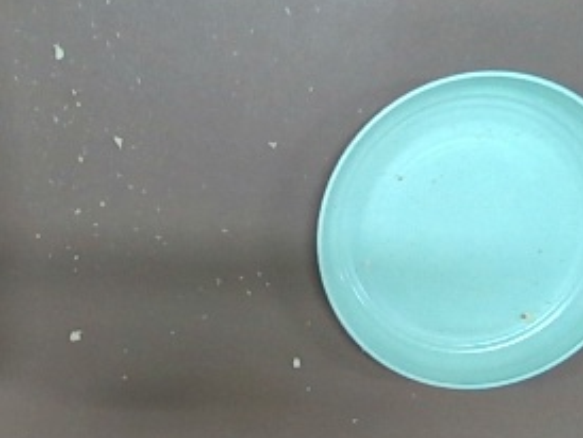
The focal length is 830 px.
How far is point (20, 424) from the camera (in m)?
0.585
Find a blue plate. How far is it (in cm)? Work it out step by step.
Location: (479, 234)
Edges: (480, 73), (480, 388)
Size in the image = 388 - 73 = 315 px
Physical size ≈ 19.9 cm
Depth = focal length · physical size / size in the image = 830 · 19.9 / 315 = 52.4 cm
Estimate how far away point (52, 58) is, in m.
0.514
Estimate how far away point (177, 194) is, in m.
0.533
